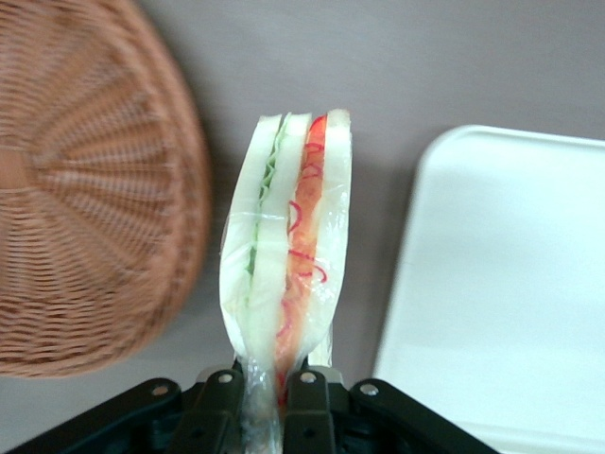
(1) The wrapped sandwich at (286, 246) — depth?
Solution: The camera is 0.143 m from the wrapped sandwich at (286, 246).
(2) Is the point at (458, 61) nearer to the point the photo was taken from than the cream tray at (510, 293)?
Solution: Yes
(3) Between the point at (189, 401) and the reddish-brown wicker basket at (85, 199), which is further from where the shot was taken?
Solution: The reddish-brown wicker basket at (85, 199) is deeper.
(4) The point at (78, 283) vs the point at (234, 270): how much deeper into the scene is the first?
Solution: About 0.145 m.
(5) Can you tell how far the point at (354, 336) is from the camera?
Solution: About 0.301 m.
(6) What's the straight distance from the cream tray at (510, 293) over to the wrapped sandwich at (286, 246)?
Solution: Approximately 0.219 m.
